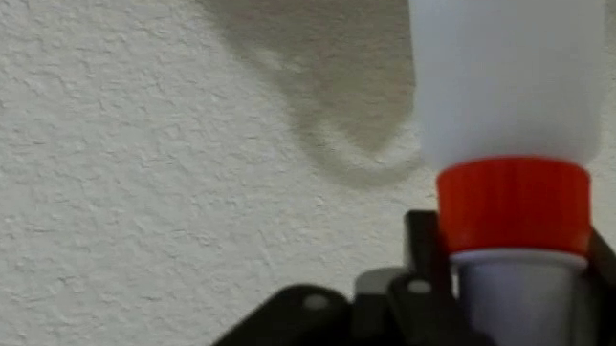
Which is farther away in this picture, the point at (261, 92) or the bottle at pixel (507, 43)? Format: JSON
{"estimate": "point at (261, 92)"}
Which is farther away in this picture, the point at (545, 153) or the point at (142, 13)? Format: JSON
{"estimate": "point at (142, 13)"}
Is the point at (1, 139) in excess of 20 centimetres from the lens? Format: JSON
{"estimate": true}
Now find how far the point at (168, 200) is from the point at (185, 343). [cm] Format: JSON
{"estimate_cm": 7.7}
